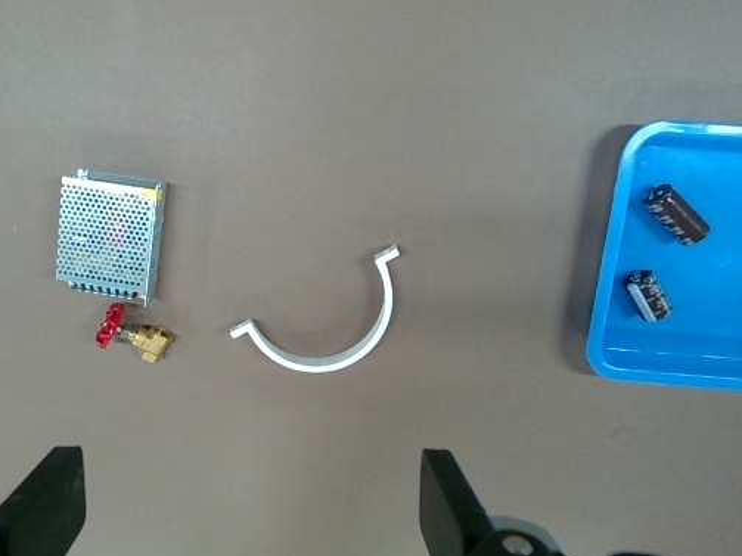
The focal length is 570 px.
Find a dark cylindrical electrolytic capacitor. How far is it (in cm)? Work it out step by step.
Pixel: (671, 210)
Opposite edges: (652, 190), (701, 239)
Size in pixels = √((701 − 652)² + (239 − 190)²) = 69 px
Actual size ≈ 6.7 cm
Distance from the camera = focal length × actual size ÷ size in pixels = 570 × 6.7 ÷ 69 = 55.3 cm
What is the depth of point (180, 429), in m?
0.666
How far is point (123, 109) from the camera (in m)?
0.596
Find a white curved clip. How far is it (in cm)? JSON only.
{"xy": [314, 365], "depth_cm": 62.0}
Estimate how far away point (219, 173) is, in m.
0.604
